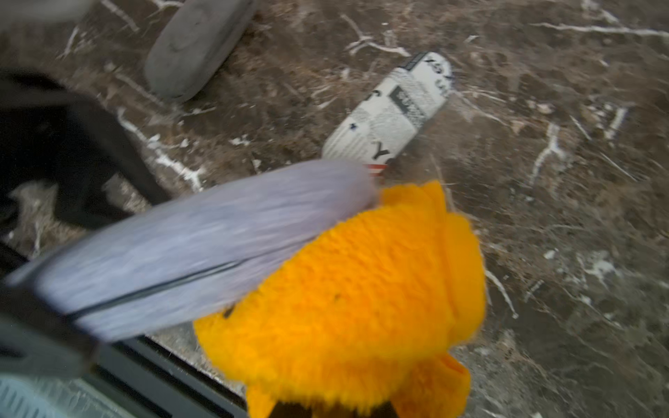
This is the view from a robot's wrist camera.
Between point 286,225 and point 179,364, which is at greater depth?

point 179,364

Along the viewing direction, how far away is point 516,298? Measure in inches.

9.1in

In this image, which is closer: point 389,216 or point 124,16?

point 389,216

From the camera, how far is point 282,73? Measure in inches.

11.1in

